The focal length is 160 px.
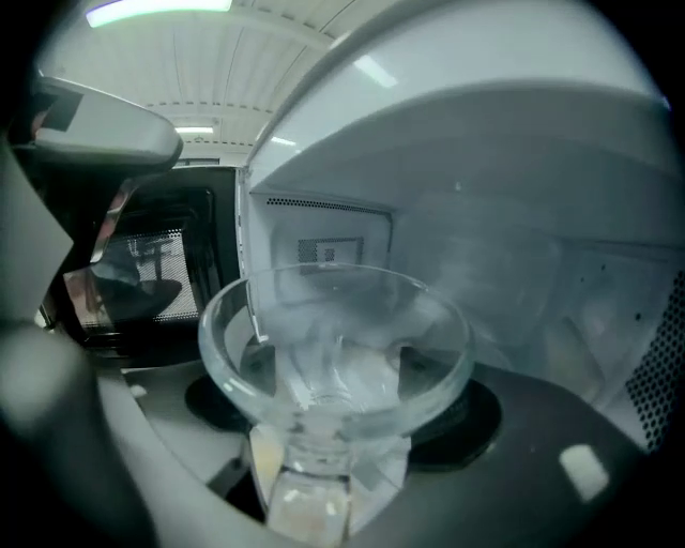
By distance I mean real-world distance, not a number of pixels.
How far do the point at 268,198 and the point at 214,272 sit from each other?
0.099 metres

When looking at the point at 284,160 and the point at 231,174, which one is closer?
the point at 284,160

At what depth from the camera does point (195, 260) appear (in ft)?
0.459

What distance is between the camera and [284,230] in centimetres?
18.0

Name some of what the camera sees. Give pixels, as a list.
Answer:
- clear glass cup [334, 344]

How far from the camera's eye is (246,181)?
13.0 cm

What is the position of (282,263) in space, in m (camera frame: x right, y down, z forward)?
(-0.073, -0.010, 0.198)

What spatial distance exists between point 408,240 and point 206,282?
1.053 ft

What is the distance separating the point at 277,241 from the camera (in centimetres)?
17.8

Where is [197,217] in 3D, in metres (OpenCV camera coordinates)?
(-0.143, -0.054, 0.127)

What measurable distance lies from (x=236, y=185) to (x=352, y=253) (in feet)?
0.680

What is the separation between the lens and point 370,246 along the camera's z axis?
0.304 metres

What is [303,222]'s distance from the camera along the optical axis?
0.197m

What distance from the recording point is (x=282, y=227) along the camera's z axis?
175 millimetres

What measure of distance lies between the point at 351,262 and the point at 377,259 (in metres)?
0.057

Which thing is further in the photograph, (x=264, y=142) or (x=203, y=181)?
(x=203, y=181)

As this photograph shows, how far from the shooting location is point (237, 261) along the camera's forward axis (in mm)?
159

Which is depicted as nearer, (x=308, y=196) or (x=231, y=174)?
(x=231, y=174)
